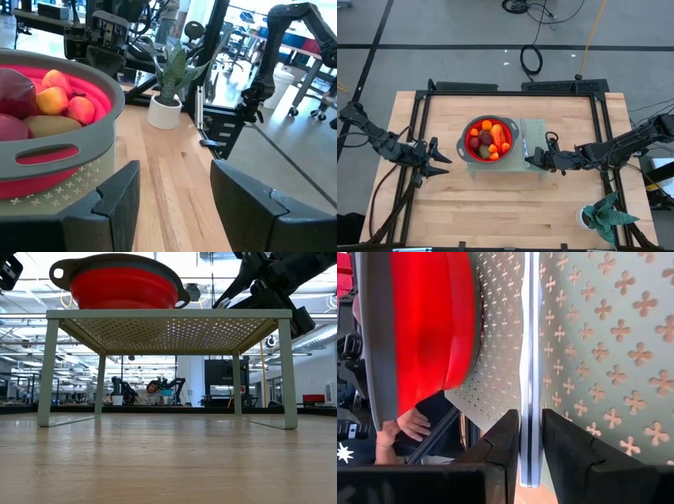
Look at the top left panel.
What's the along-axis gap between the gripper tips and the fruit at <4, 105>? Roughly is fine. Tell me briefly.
Roughly 8cm.
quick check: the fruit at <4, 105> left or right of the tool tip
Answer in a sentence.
It's left for the fruit at <4, 105>.
